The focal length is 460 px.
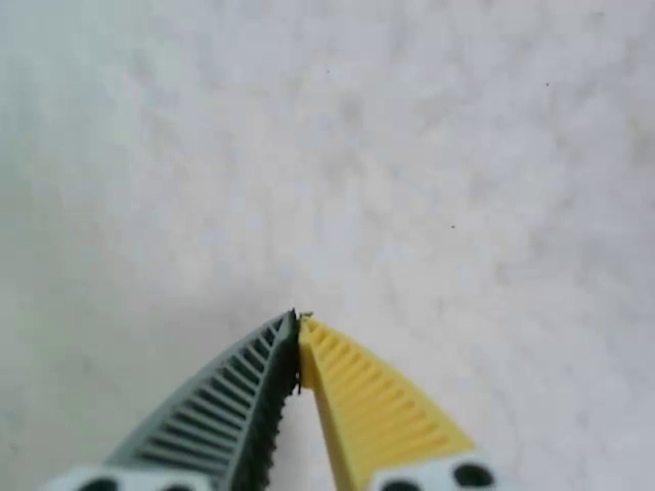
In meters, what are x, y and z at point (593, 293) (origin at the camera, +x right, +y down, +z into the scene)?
(0.087, 0.015, 0.152)

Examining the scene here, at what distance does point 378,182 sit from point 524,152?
0.053 metres

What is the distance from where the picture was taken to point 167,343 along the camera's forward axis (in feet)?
0.521

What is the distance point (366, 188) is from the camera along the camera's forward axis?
16.6 centimetres

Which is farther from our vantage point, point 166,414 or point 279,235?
point 279,235

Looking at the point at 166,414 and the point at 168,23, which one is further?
the point at 168,23

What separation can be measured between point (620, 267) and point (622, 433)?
52 mm

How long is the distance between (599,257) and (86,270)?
17.8cm

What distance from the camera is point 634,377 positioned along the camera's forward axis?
0.145 metres

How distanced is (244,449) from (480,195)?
118 mm

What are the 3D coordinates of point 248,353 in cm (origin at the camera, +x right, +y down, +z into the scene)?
(-2.0, 2.6, 11.3)

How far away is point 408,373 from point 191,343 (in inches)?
2.90

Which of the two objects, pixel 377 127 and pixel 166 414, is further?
pixel 377 127

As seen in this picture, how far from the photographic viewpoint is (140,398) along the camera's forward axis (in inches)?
6.11

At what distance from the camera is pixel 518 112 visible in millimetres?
169

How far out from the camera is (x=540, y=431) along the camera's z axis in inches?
5.67

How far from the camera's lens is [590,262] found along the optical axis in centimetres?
15.5

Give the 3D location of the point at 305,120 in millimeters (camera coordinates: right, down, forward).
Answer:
(-9, -48, 174)

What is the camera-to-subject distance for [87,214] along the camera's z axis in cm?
17.2

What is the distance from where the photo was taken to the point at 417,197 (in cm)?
16.4

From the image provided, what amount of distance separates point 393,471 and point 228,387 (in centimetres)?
3.9
